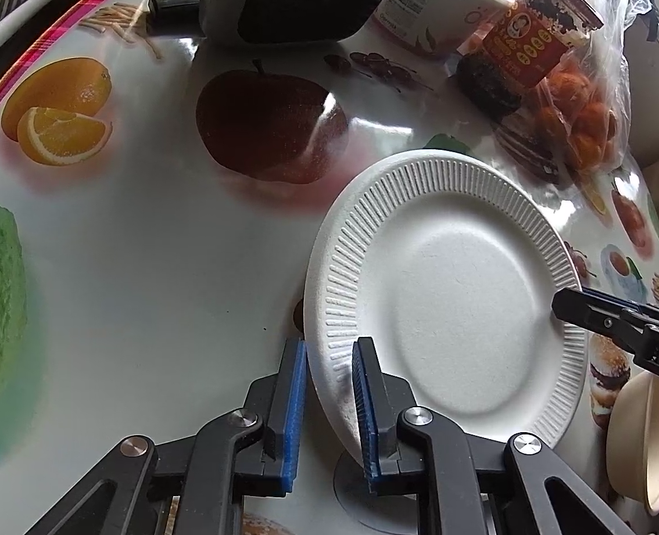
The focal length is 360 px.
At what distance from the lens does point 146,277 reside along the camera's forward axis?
12.5 centimetres

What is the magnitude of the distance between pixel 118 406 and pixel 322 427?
0.256ft

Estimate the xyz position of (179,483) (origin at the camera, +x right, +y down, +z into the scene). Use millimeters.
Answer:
(-33, 49, 64)

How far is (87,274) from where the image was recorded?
0.379ft

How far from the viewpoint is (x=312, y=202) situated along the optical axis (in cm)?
16.4

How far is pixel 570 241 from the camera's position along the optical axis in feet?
0.802

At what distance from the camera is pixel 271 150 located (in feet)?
0.546

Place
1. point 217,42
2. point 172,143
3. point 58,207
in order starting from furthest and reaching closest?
point 217,42
point 172,143
point 58,207

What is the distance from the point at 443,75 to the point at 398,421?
0.278m

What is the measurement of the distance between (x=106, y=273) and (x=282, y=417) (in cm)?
9.0

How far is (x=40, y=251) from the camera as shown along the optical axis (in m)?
0.109

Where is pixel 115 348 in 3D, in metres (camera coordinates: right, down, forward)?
(-0.078, 0.030, 0.112)

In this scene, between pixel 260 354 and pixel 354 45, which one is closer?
pixel 260 354

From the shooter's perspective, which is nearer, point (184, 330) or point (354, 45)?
point (184, 330)

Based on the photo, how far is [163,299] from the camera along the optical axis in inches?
4.92

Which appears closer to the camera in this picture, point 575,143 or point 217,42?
point 217,42

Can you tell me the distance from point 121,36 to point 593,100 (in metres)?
0.395

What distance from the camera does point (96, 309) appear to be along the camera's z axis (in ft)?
0.371

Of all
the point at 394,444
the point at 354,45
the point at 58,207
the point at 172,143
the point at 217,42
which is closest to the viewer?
the point at 394,444

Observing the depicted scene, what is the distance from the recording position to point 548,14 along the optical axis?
170 millimetres

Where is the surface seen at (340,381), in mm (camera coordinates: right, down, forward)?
(4, 41, 124)

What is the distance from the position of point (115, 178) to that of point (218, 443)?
12.0 centimetres

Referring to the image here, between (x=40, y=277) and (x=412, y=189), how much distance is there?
167 mm
